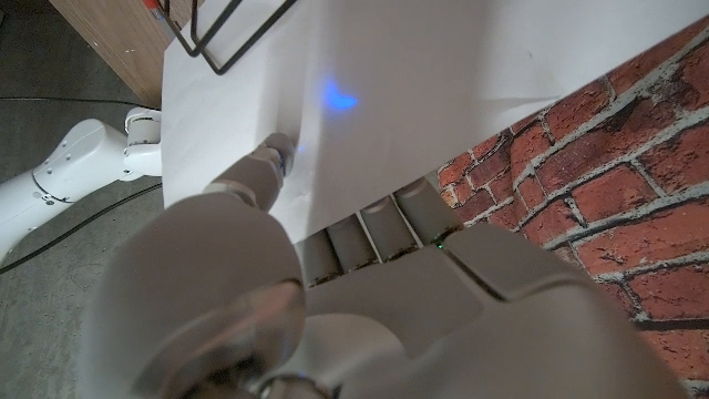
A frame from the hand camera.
1. Compare the spot at pixel (588, 244) with the spot at pixel (629, 171): which one is closer to the camera?
The spot at pixel (629, 171) is nearer.
2. How far back from the lens is the spot at pixel (155, 88)?
Roughly 39.9 cm.
3. Less than 15 cm between the lens and the spot at pixel (103, 48)? Return a boolean.
false
4. I'd like the distance from the camera to the spot at pixel (542, 161).
Its depth is about 47.6 cm.
